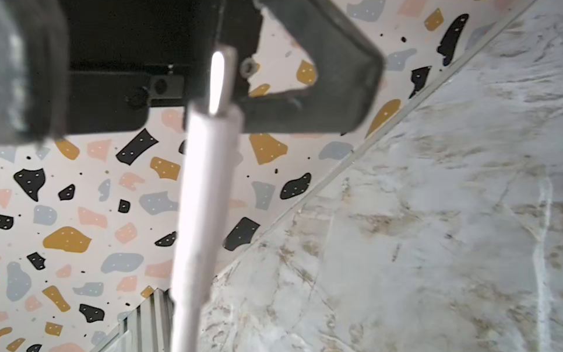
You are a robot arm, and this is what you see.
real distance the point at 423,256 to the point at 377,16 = 27.2 cm
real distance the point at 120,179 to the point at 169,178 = 6.4 cm
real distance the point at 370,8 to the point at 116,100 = 43.1 cm
